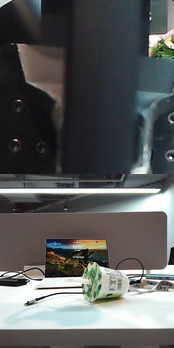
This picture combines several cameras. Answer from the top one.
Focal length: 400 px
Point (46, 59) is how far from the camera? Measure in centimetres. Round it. 15
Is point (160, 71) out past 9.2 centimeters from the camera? yes
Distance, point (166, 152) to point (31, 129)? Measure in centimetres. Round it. 5
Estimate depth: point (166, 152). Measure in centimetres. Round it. 15
